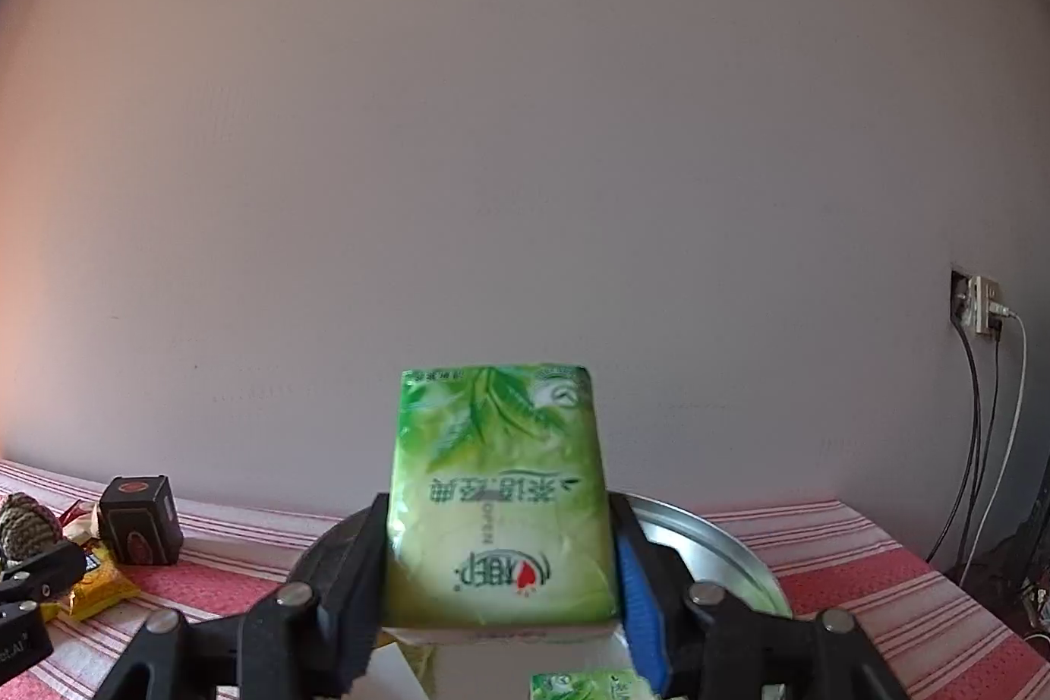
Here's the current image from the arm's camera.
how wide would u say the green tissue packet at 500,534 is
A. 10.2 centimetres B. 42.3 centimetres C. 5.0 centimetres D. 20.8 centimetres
C.
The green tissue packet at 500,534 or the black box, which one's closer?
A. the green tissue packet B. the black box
A.
